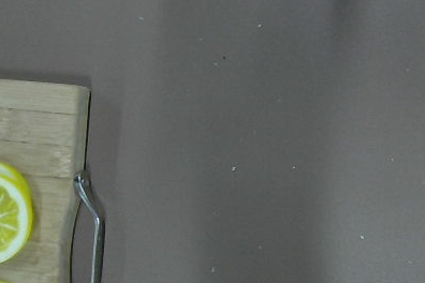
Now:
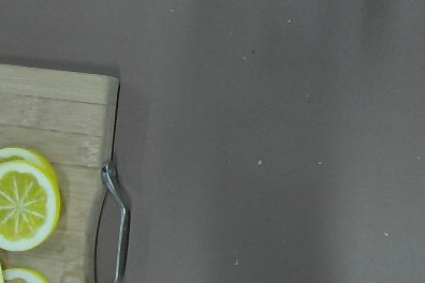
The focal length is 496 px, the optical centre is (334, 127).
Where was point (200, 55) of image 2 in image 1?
[170, 61]
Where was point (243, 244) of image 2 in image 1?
[219, 251]
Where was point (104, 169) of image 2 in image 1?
[76, 180]
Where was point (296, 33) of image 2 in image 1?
[267, 38]
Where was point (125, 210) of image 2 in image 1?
[99, 220]
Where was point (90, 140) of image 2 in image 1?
[61, 151]
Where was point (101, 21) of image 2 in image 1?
[70, 31]
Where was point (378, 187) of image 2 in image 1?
[353, 189]
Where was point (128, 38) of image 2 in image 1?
[98, 46]
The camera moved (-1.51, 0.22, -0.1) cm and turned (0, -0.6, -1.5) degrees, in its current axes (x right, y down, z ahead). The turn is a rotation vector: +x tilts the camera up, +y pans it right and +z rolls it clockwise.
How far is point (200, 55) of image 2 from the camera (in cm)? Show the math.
Match in image 1: (170, 61)
Lens distortion: small
Corrected for the turn = (170, 61) rotated by (0, 0.6, 1.5) degrees = (178, 57)
Parallax in x = 178 - 200 = -22 px
Pixels from centre = 178 - 334 = -156 px
Depth = (focal length × move right - pixels from centre × move ahead) / parallax = (496 × (-1.51) - (-156) × (-0.1)) / (-22) = (-748.96 - 15.6) / (-22) = -764.56 / (-22) = 34.8 cm
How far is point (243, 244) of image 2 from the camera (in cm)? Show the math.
Match in image 1: (219, 251)
Lens distortion: small
Corrected for the turn = (219, 251) rotated by (0, 0.6, 1.5) degrees = (221, 248)
Parallax in x = 221 - 243 = -22 px
Pixels from centre = 221 - 334 = -113 px
Depth = (focal length × move right - pixels from centre × move ahead) / parallax = (496 × (-1.51) - (-113) × (-0.1)) / (-22) = (-748.96 - 11.3) / (-22) = -760.26 / (-22) = 34.6 cm
